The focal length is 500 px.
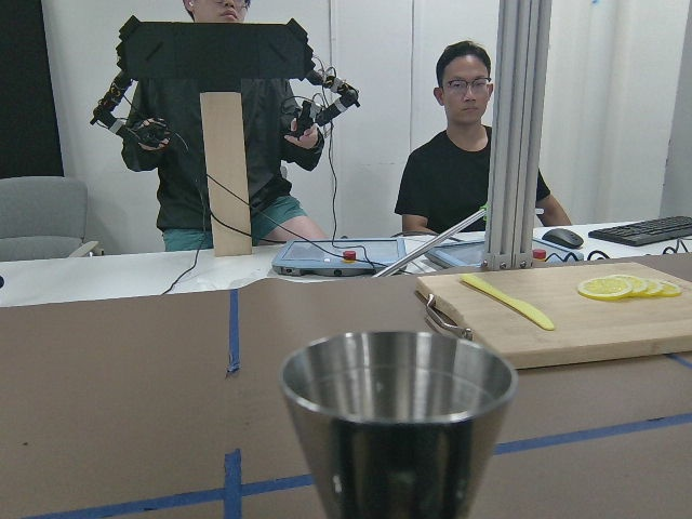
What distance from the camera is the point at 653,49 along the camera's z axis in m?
2.272

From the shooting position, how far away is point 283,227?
1575 mm

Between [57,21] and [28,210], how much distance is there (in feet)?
2.682

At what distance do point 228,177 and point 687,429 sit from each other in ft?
3.530

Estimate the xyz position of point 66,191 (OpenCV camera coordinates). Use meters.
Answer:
(-1.156, -0.291, 2.072)

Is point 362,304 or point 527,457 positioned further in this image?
point 362,304

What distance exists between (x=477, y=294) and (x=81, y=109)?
2.235m

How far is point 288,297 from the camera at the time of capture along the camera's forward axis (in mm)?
646

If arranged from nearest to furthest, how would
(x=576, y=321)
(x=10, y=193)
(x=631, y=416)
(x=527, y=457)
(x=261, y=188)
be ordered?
(x=527, y=457), (x=631, y=416), (x=576, y=321), (x=261, y=188), (x=10, y=193)

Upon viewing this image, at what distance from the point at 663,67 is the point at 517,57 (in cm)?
207.4

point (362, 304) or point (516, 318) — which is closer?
point (516, 318)

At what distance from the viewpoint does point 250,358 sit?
0.481 meters

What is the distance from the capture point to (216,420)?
0.381 m

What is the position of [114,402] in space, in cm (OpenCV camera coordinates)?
(-18.9, 11.4, 40.8)

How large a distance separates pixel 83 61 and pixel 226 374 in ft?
7.376

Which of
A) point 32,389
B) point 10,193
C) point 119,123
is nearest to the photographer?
point 32,389

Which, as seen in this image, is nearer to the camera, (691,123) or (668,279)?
(668,279)

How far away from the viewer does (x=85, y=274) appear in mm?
1145

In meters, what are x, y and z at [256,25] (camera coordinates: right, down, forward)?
(-0.206, -0.544, 1.153)

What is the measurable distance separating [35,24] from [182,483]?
2369 millimetres

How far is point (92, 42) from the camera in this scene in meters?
2.177

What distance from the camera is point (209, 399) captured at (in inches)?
16.16

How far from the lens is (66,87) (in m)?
2.197
